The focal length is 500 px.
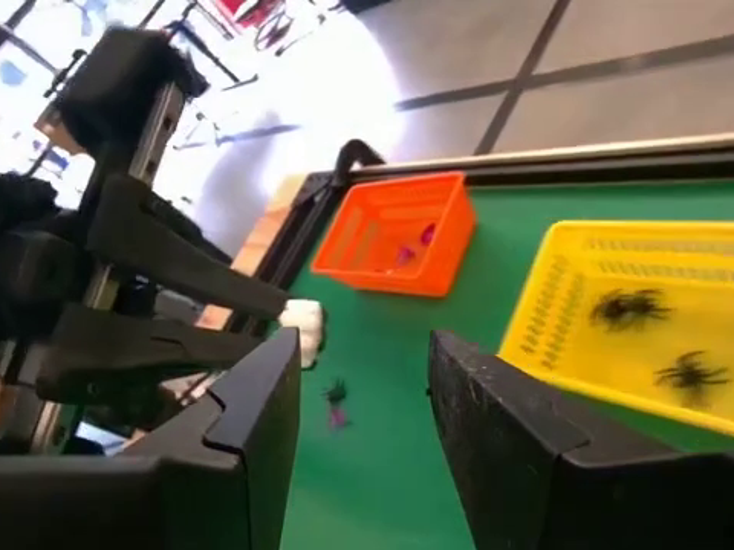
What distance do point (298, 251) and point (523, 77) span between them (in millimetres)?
1651

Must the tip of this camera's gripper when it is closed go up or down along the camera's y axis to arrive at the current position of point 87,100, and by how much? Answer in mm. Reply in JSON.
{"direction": "up", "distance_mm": 77}

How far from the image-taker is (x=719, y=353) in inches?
11.95

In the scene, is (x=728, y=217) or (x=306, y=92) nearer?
(x=728, y=217)

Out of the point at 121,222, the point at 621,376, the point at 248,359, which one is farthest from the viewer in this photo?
the point at 621,376

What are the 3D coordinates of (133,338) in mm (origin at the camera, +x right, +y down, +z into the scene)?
(-73, 20, 151)

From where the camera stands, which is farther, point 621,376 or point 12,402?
point 621,376

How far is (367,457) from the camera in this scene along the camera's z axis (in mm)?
424

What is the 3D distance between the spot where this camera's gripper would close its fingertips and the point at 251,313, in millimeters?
61

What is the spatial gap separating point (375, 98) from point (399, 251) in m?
2.285

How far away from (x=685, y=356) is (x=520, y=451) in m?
0.299

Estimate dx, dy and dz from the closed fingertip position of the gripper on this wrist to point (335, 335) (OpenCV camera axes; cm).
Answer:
(-3.7, 4.7, 42.4)

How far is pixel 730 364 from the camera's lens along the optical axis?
0.298 meters

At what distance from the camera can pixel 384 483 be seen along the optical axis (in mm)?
400

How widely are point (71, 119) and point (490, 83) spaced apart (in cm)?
211.8

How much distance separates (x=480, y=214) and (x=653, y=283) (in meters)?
0.179

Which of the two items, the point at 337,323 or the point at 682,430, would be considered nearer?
the point at 682,430

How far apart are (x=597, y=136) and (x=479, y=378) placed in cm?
170.4

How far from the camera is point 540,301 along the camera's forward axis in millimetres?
347

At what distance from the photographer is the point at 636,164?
0.397 meters

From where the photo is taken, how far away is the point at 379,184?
0.523 metres

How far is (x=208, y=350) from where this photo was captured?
155 mm

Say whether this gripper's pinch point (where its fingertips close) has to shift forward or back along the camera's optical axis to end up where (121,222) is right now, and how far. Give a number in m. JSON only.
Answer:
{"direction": "forward", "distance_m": 0.046}

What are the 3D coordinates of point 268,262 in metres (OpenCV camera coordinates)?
(-0.135, -0.018, 0.670)

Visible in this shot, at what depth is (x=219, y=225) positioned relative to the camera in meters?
3.025

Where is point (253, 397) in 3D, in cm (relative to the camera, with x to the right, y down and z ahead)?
(-1.7, 1.8, 7.2)

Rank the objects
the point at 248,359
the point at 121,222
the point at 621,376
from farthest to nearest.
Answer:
1. the point at 621,376
2. the point at 121,222
3. the point at 248,359
